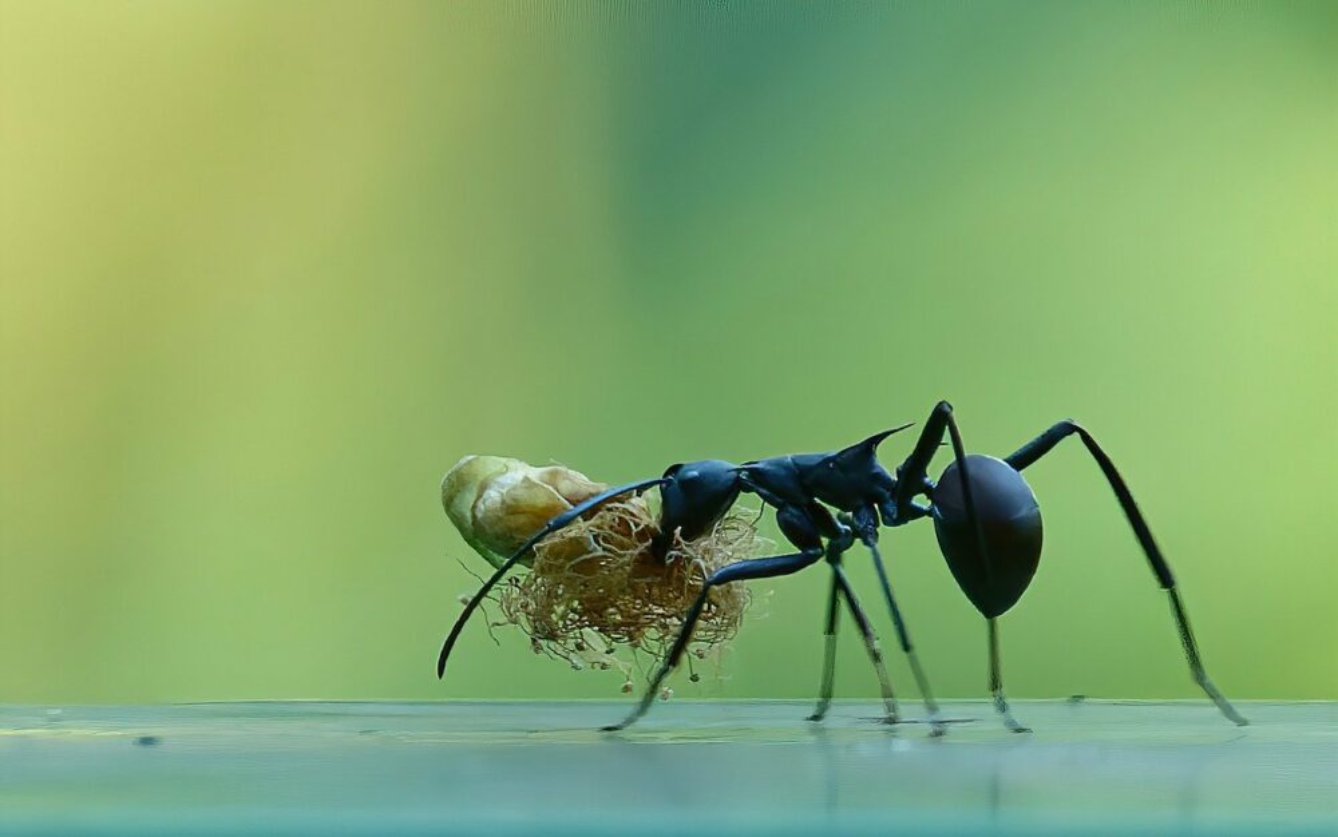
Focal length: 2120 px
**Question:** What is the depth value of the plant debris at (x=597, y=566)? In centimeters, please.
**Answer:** 5 centimeters.

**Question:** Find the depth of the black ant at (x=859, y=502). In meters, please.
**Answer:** 0.05 meters.

